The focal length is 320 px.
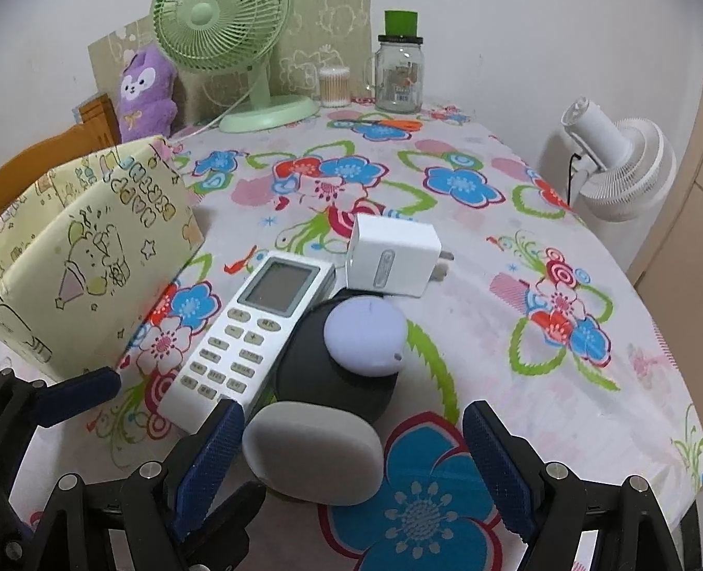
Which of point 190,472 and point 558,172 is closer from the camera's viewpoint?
point 190,472

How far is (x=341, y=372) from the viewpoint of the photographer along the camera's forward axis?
0.444 feet

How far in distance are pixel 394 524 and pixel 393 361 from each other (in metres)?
0.07

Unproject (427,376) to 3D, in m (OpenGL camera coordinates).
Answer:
(0.038, -0.045, -0.151)

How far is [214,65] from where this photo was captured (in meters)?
0.34

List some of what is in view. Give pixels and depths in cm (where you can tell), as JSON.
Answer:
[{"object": "green fan", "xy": [231, 32]}, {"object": "purple plush", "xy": [145, 94], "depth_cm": 41.2}, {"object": "lavender puck", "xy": [366, 335], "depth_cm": 13.6}, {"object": "black disc", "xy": [314, 373], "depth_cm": 13.6}, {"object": "white charger cube", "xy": [391, 262], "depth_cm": 16.8}, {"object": "jar", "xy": [399, 75], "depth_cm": 42.2}]

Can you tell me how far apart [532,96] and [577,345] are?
2.223ft

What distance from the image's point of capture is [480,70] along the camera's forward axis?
0.52m

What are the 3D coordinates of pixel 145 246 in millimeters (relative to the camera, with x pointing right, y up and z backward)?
(-130, 28, -171)

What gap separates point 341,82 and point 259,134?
18.7 centimetres

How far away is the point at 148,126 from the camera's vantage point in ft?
1.46

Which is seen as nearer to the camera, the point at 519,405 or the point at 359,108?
the point at 519,405

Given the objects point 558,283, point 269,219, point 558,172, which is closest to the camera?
point 558,283

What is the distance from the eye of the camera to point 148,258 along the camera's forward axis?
175mm

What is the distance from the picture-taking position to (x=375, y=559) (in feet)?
0.30

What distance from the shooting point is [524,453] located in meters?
0.07

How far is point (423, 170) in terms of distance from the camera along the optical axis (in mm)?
309
